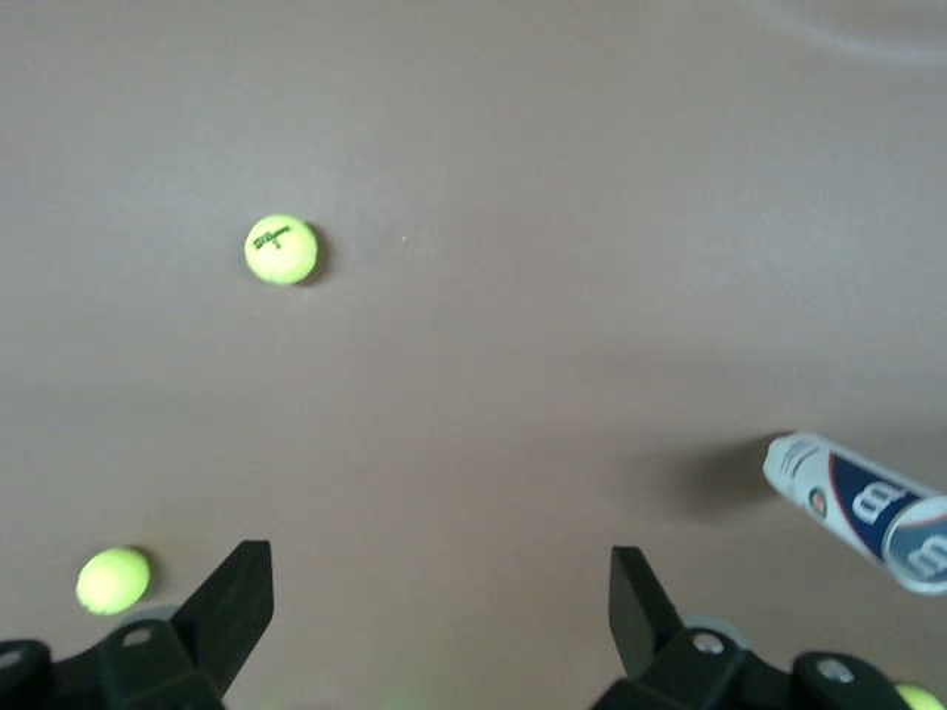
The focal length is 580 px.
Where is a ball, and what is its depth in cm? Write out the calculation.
Position in the image: (281, 247)
Opposite edges: (244, 249), (317, 249)
Size in pixels = 317 - 244 = 73 px
Physical size: about 7.0 cm
Depth = focal length * physical size / size in pixels = 580 * 7.0 / 73 = 55.6 cm
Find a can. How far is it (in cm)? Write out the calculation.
Position in the image: (885, 514)
Opposite edges: (843, 538), (892, 472)
Size in pixels = sqrt((892 - 843)^2 + (538 - 472)^2) = 82 px
Physical size: about 7.0 cm
Depth = focal length * physical size / size in pixels = 580 * 7.0 / 82 = 49.5 cm
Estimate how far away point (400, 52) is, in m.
0.58
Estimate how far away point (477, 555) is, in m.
0.66
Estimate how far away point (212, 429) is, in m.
0.64
